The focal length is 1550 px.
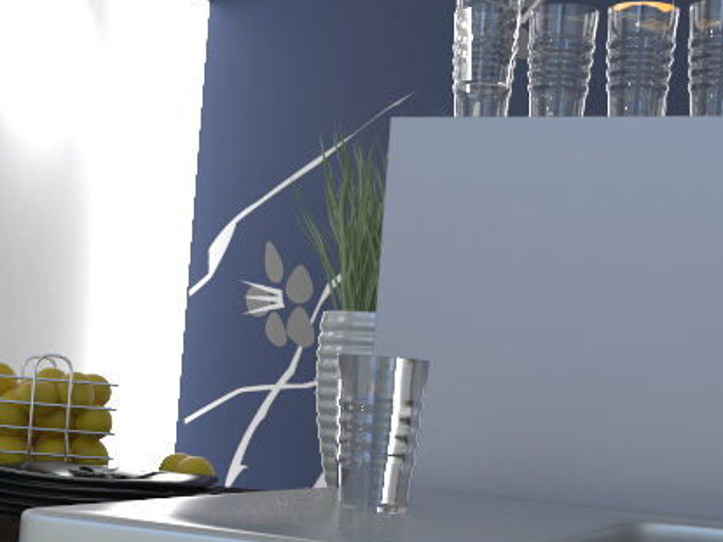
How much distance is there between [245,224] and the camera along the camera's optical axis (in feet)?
28.4

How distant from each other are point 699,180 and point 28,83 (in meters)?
6.36

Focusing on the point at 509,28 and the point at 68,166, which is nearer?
the point at 509,28

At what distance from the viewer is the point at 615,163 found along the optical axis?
5.27 feet

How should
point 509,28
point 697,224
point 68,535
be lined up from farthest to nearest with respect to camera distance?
point 509,28 > point 697,224 > point 68,535

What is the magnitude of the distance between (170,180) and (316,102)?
1108mm

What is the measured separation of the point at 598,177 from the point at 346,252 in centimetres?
35

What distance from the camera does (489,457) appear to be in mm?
1612

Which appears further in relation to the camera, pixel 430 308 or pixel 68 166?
pixel 68 166

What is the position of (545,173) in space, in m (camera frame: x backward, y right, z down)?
(-1.63, 0.19, -0.10)

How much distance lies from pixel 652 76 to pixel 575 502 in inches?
17.2

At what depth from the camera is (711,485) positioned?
1.54m

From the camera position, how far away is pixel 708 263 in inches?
61.8

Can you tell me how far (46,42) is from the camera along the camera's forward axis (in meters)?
7.72

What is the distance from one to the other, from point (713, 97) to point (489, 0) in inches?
9.9

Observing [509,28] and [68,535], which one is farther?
[509,28]

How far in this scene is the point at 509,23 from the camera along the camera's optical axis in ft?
5.53

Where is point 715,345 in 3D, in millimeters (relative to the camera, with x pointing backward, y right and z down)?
(-1557, 341, 74)

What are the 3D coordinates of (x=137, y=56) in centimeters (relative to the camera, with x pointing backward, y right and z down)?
(-868, -126, -120)

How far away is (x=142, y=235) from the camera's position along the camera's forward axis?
29.0 ft

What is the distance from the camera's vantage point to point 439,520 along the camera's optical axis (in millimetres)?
1159

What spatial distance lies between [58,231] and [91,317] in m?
0.60

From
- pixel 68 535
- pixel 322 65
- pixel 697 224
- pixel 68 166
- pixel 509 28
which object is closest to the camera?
pixel 68 535
